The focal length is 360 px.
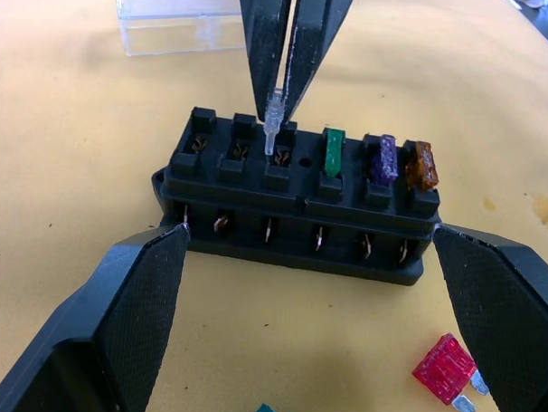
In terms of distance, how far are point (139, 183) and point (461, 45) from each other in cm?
24.9

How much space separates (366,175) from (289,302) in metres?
0.052

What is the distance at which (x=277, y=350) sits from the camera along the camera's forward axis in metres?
0.113

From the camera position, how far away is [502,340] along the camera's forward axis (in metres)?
0.069

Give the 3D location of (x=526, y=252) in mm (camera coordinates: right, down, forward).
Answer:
(52, 9, 72)

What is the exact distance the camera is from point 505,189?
167mm

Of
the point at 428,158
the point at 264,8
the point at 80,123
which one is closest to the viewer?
the point at 264,8

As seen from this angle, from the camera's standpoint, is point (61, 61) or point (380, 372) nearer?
point (380, 372)

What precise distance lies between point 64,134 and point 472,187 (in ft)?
0.637

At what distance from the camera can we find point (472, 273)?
81 mm

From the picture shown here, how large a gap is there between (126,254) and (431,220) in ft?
0.306

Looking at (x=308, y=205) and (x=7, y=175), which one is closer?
(x=308, y=205)

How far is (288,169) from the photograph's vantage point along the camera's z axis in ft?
0.380

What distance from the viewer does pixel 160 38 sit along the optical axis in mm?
220

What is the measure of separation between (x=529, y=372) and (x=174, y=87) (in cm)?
19.2

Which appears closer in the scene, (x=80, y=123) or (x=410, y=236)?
(x=410, y=236)

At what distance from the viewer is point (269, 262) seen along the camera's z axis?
13.1 cm

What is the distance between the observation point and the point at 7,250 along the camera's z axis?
0.127 meters

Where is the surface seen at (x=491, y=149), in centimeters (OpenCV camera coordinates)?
(11.4, -3.0, 18.4)

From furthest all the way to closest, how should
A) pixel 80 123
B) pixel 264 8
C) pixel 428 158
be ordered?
pixel 80 123, pixel 428 158, pixel 264 8

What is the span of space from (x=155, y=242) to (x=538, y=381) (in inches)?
3.06

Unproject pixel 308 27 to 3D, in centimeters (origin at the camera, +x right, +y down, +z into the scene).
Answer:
(1.0, -5.0, 9.9)

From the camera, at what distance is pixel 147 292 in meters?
0.071
